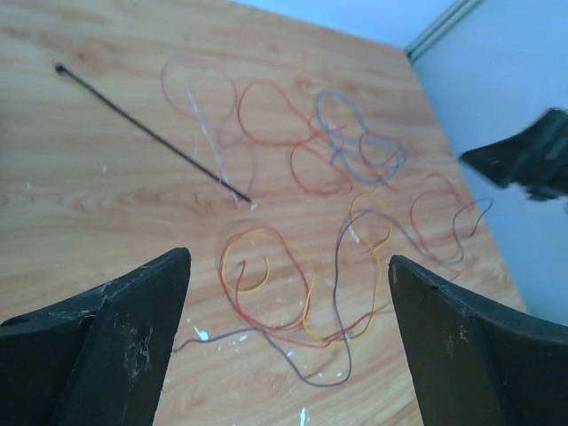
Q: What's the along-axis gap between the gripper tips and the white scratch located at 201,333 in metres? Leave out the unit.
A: 0.044
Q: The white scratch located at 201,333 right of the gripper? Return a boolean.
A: False
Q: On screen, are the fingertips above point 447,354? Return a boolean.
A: True
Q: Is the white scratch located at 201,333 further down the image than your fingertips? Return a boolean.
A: True
